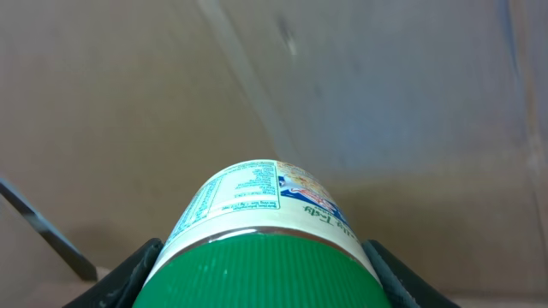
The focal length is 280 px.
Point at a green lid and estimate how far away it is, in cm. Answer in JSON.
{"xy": [263, 270], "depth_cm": 5.9}
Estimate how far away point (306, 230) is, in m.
0.072
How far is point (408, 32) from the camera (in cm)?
13.9
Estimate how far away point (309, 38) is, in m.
0.159
